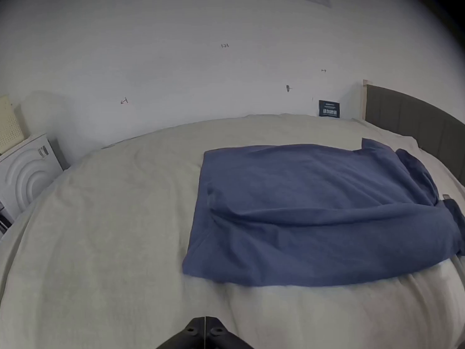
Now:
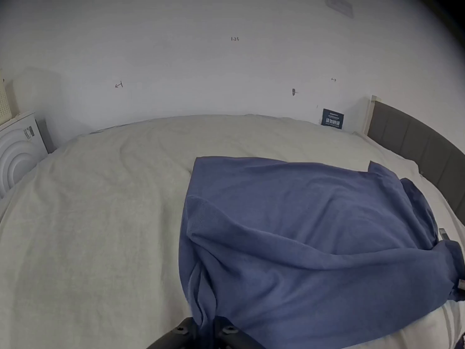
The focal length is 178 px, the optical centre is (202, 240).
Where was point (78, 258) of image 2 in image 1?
[105, 241]
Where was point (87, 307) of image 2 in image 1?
[114, 277]
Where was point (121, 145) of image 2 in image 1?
[134, 153]
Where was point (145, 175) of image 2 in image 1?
[160, 173]
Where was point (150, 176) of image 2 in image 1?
[164, 173]
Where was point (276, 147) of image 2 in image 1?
[275, 139]
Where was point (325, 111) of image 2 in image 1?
[321, 102]
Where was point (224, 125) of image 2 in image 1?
[227, 126]
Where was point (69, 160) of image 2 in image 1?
[87, 171]
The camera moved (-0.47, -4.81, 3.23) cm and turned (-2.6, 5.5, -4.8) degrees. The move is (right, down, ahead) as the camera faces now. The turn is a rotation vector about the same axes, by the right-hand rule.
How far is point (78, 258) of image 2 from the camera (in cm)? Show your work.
Same point in image 1: (105, 241)
Lens distortion: too large to triangulate
Estimated depth ≈ 21.0 cm
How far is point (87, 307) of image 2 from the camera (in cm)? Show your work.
Same point in image 1: (114, 277)
Lens distortion: too large to triangulate
Estimated depth ≈ 16.6 cm
